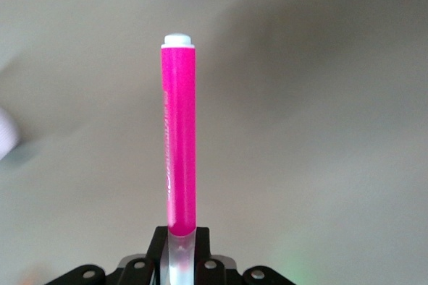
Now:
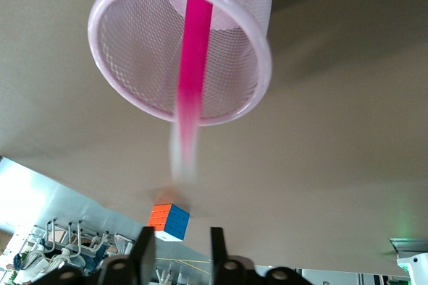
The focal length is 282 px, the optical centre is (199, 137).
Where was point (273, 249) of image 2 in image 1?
out of view
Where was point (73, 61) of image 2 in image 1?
out of view
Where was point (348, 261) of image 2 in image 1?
out of view
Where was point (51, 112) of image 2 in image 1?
out of view
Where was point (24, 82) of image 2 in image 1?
out of view
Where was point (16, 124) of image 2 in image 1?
out of view
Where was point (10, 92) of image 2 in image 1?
out of view
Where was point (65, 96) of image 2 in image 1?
out of view
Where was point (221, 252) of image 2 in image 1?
on the gripper
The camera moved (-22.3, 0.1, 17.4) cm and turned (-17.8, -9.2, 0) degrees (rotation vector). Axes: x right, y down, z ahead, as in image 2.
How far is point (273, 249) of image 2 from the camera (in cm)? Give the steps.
Same point in image 1: out of view, so can't triangulate
Depth ~ 75.8 cm
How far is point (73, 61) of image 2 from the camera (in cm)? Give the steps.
Same point in image 1: out of view, so can't triangulate
Depth ~ 28.8 cm
